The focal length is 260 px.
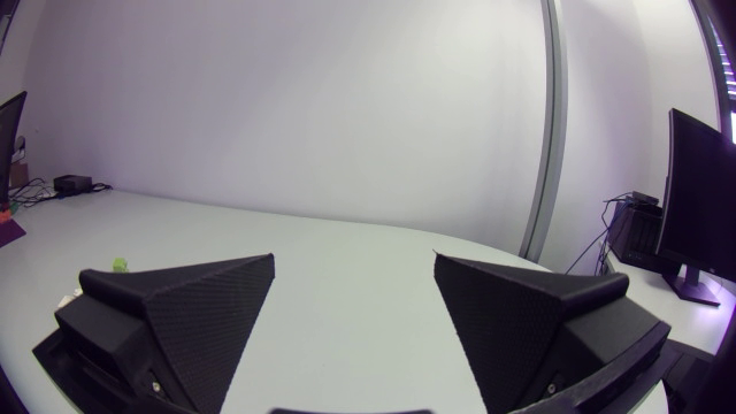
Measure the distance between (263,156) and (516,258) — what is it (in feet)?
2.59

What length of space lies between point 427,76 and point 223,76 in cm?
63.4

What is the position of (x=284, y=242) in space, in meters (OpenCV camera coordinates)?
(-0.171, 0.112, 0.584)

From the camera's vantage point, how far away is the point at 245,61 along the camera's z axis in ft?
2.24

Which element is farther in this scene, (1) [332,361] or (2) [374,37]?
(2) [374,37]

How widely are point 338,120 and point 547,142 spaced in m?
0.60

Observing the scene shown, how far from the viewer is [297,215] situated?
80.8 centimetres

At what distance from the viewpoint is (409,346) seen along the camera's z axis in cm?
29.7

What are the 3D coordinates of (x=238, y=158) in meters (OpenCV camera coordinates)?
(-0.373, -0.111, 0.753)

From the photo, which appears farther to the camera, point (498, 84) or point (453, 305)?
point (498, 84)

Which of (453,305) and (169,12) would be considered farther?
(169,12)

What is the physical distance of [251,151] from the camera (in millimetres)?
750

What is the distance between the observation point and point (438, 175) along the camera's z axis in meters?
0.79

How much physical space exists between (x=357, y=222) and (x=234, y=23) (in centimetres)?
77.2

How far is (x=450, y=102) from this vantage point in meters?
0.74

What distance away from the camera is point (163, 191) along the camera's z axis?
76.3 centimetres

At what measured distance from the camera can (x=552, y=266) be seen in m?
0.90

